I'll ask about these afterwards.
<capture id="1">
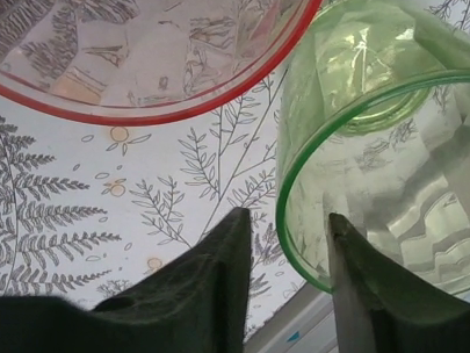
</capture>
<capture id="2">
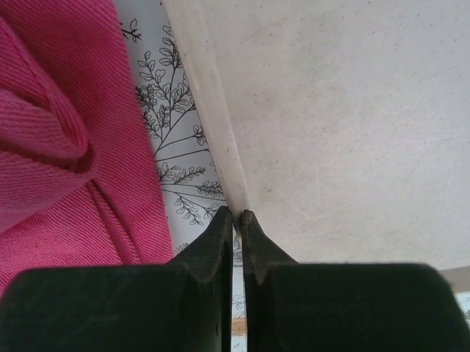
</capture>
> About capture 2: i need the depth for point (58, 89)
8.7 centimetres
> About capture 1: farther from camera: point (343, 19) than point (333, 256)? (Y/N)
Y
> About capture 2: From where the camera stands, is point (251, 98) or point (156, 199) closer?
point (251, 98)
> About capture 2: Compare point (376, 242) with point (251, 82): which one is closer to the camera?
point (251, 82)
